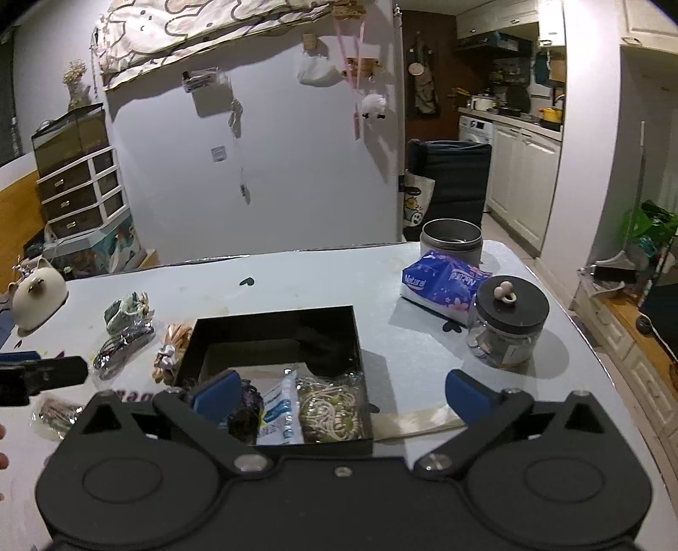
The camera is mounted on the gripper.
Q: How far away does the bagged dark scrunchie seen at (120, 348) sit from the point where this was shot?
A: 39.4 centimeters
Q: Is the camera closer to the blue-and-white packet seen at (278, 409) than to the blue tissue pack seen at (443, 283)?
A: yes
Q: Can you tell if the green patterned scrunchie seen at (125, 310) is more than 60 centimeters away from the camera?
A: no
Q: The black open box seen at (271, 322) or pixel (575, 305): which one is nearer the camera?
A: the black open box seen at (271, 322)
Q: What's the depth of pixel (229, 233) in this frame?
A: 123.4 centimeters
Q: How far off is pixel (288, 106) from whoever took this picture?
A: 95.9 centimeters
